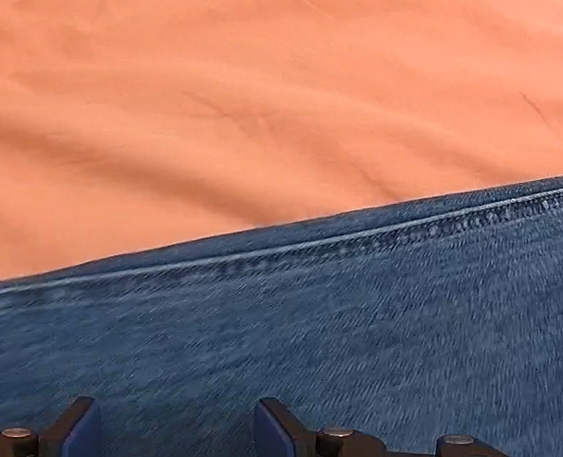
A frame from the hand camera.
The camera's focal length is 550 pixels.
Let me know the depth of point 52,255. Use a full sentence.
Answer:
Point 52,255 sits 9.2 inches from the camera.
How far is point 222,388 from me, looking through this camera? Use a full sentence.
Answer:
The distance between the lens and point 222,388 is 7.1 inches.
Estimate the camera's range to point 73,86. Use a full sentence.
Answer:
In camera coordinates, point 73,86 has a depth of 11.7 inches.
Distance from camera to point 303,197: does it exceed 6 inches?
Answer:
Yes.
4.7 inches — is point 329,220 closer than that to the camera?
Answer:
No.
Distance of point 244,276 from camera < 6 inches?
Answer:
No.
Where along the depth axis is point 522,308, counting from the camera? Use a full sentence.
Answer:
From the look of it, point 522,308 is 7.9 inches from the camera.
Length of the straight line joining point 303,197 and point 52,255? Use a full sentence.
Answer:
The direct distance between point 303,197 and point 52,255 works out to 4.7 inches.
